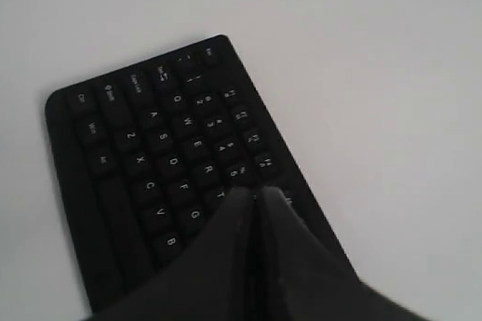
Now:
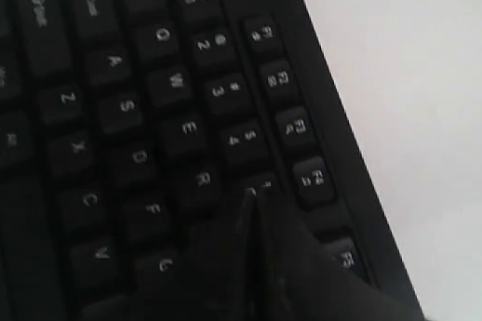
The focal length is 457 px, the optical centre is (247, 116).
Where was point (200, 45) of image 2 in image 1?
[198, 102]
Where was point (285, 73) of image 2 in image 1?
[244, 112]
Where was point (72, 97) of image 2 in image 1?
[133, 134]
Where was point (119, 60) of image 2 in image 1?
[156, 113]
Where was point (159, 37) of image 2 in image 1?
[176, 100]
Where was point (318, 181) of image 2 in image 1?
[268, 164]
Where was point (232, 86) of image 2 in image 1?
[217, 121]
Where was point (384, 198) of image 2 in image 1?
[305, 175]
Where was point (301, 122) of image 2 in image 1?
[256, 135]
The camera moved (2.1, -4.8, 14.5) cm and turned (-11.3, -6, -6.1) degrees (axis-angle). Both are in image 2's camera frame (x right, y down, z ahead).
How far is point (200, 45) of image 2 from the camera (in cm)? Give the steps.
Same point in image 1: (198, 102)
Lens distortion: small
Corrected for the turn = (198, 102) rotated by (11.3, 6, 6.1) degrees = (252, 8)
Disparity in x = 252 - 200 = 52 px
Pixels from centre = 252 - 247 = 5 px
Depth = (focal length * move right - pixels from centre * move ahead) / disparity = (457 * 2.1 - 5 * 14.5) / 52 = (959.7 - 72.5) / 52 = 887.2 / 52 = 17.1 cm
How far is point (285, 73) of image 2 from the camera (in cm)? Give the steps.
Same point in image 1: (244, 112)
Lens distortion: small
Corrected for the turn = (244, 112) rotated by (11.3, 6, 6.1) degrees = (298, 23)
Disparity in y = 23 - 73 = -50 px
Pixels from centre = 23 - 116 = -93 px
Depth = (focal length * move down - pixels from centre * move ahead) / disparity = (457 * (-4.8) - (-93) * 14.5) / (-50) = (-2193.6 - (-1348.5)) / (-50) = -845.1 / (-50) = 16.9 cm
